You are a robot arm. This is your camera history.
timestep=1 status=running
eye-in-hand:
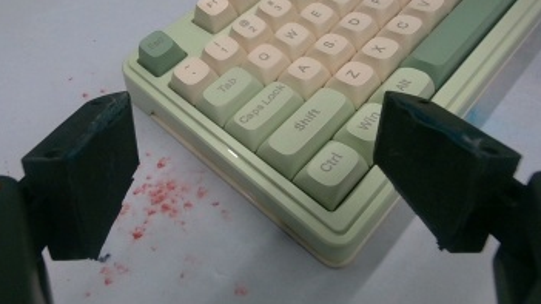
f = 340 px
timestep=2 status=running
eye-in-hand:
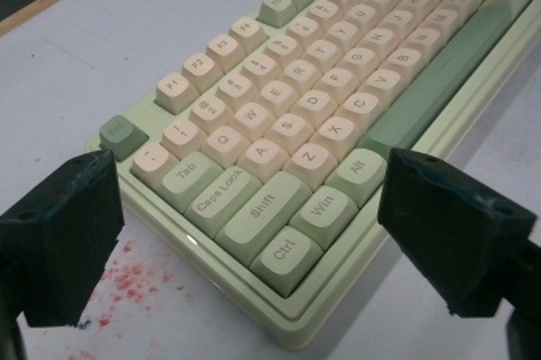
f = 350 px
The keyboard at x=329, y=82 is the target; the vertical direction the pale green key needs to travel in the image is up.
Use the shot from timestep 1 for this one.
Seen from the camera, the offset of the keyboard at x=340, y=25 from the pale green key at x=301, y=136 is 1 inch right, 2 inches up and 1 inch forward.
